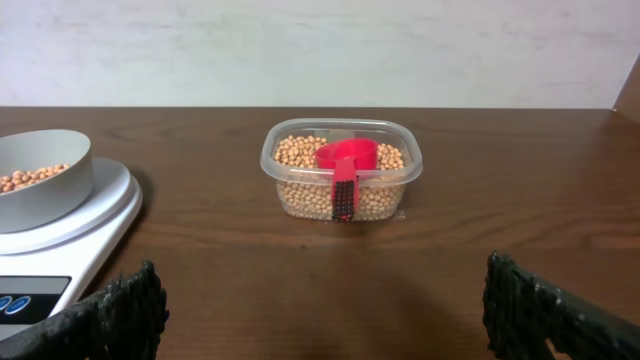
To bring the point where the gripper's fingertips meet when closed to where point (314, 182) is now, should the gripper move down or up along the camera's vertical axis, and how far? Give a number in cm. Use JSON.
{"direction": "up", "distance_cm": 3.1}

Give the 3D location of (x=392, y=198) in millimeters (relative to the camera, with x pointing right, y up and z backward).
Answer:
(74, -20, -318)

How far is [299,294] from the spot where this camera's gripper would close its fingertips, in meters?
0.187

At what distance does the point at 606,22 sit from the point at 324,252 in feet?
1.959

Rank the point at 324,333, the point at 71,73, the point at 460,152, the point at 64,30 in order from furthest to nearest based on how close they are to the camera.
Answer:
the point at 71,73
the point at 64,30
the point at 460,152
the point at 324,333

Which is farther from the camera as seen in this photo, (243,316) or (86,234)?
(86,234)

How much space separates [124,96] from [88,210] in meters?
0.371

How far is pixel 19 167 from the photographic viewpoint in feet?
1.063

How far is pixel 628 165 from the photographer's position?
43.6cm

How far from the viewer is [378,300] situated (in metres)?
0.266

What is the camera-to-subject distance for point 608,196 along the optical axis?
0.379 meters

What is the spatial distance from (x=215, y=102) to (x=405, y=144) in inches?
15.21

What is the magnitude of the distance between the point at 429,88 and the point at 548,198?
0.927 ft

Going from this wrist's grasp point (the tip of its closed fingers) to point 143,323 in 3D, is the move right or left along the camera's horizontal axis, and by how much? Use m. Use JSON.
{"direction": "left", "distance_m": 0.045}

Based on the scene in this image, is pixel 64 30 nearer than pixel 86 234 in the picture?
No

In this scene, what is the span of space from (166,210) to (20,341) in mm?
320

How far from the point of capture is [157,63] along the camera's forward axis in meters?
0.554

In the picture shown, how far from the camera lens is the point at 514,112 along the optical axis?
58.3cm

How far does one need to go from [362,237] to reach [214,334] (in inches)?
6.24

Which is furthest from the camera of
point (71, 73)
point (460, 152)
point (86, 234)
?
point (71, 73)

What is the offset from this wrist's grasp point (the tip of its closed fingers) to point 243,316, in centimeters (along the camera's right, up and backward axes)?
(-5.8, -7.4, -16.0)

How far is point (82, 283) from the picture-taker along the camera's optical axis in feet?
0.851

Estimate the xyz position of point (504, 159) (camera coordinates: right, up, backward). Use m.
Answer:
(0.261, 0.026, -0.448)

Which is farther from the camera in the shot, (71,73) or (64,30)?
(71,73)

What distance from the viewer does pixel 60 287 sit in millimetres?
252

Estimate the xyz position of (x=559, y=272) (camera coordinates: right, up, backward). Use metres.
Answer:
(0.217, -0.084, -0.287)

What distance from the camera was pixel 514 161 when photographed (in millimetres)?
443
